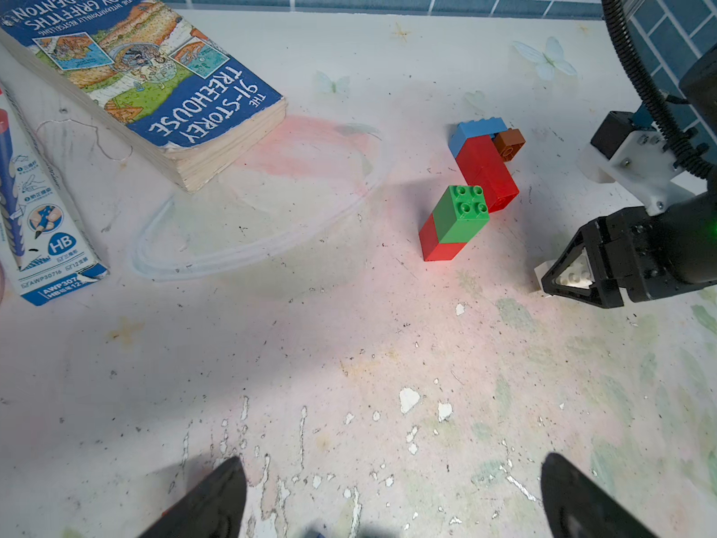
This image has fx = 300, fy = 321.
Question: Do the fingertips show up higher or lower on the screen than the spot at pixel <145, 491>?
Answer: higher

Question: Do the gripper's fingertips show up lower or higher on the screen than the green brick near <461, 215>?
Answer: lower

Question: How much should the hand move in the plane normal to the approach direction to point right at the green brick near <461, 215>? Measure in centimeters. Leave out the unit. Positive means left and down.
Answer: (-5.7, -2.4)

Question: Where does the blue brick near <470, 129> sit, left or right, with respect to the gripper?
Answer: right

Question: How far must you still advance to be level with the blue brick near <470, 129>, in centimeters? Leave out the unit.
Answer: 32.8

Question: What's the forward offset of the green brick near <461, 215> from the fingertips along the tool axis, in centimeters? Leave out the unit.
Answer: 18.7

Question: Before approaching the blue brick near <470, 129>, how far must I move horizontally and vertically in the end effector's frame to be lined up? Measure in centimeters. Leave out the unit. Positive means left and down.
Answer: (-9.0, -8.3)

